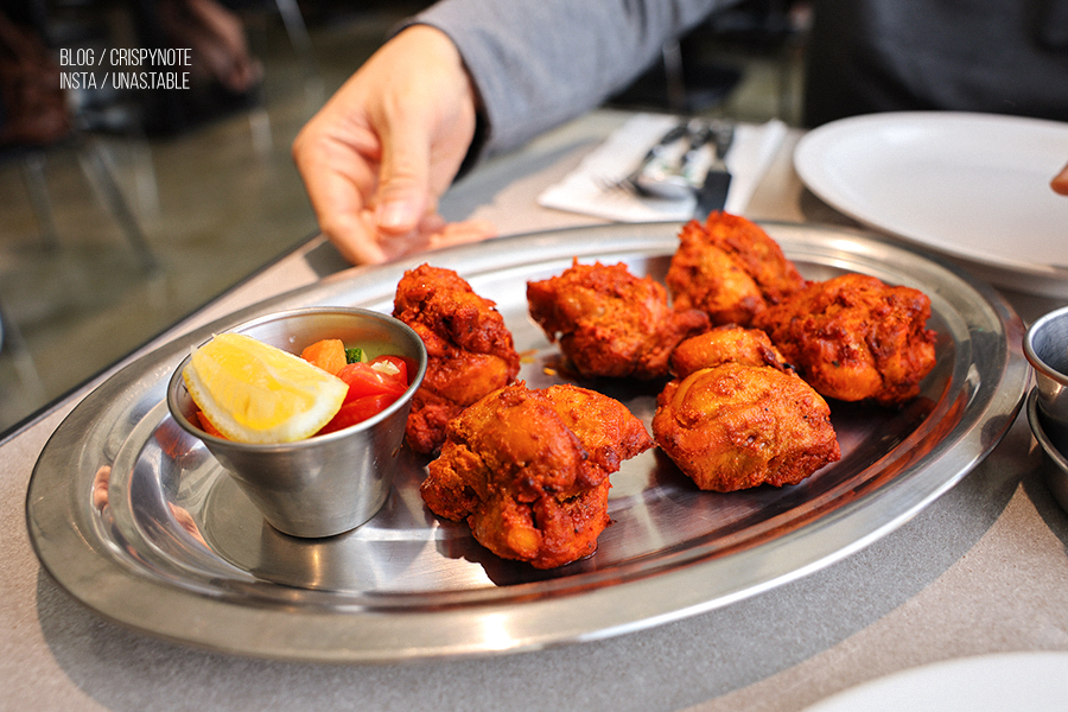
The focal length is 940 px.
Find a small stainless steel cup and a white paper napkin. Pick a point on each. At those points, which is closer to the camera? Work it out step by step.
Small stainless steel cup: pixel (326, 459), depth ≈ 28.7 cm
White paper napkin: pixel (633, 152), depth ≈ 65.1 cm
Comparison: 28.7 < 65.1
Closer to the camera: small stainless steel cup
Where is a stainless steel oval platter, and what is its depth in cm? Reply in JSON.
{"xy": [426, 565], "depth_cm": 30.9}
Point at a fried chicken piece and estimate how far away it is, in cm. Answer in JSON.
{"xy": [534, 469], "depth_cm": 29.0}
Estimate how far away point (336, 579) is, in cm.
30.4
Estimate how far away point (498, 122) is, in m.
0.58
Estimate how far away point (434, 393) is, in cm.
35.0
